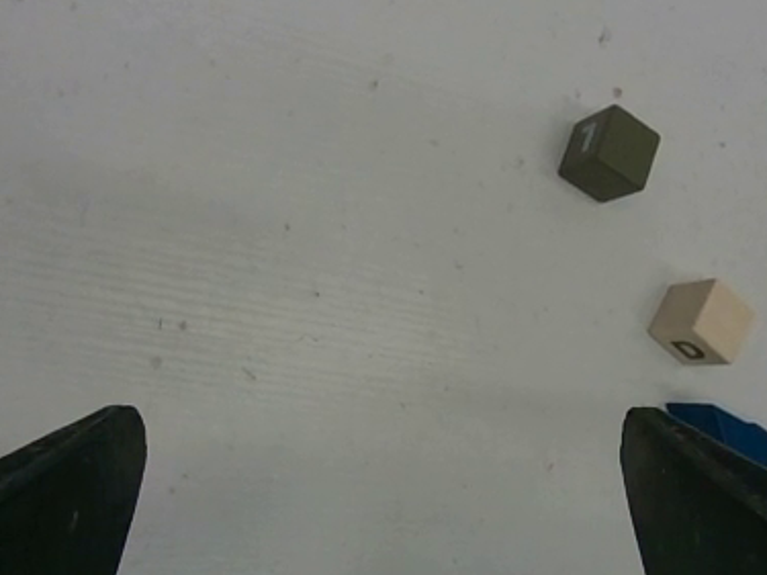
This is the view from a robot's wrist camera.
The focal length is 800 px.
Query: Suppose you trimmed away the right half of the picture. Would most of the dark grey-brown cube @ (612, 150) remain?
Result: No
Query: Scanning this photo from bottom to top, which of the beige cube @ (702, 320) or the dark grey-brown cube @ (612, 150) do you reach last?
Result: The dark grey-brown cube
